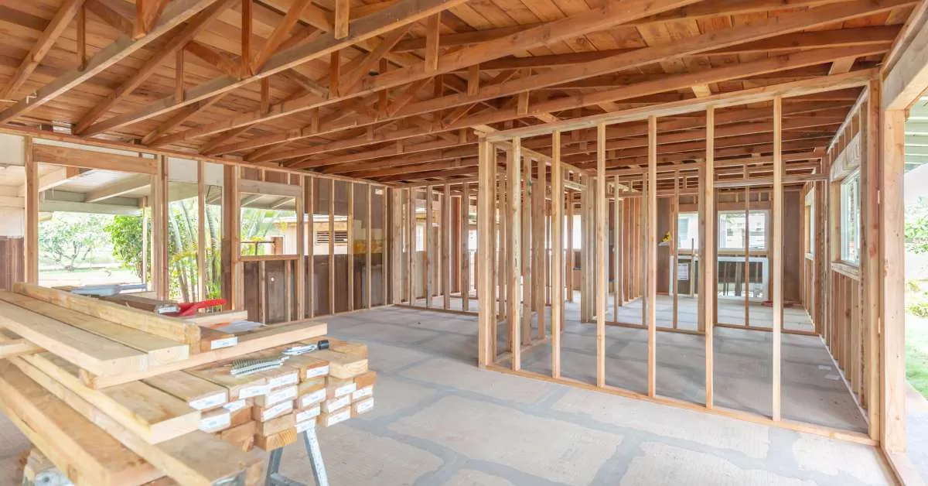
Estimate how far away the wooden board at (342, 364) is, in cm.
185.8
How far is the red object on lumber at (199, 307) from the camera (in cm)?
256.6
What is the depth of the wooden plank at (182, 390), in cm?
154.2
